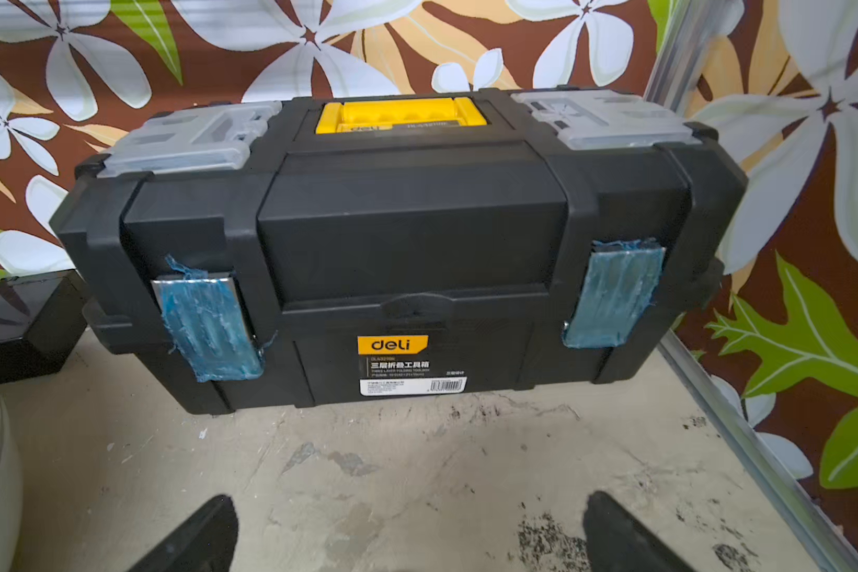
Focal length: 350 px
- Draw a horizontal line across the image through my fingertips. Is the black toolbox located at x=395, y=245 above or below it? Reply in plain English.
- In the image, the black toolbox located at x=395, y=245 is above the fingertips.
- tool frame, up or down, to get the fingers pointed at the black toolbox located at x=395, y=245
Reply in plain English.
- To aim directly at the black toolbox located at x=395, y=245, the end effector must shift, in its own frame, up.
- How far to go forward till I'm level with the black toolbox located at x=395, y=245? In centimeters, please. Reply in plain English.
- The black toolbox located at x=395, y=245 lies ahead of the gripper tips, along the gripper axis, by 13.4 cm.
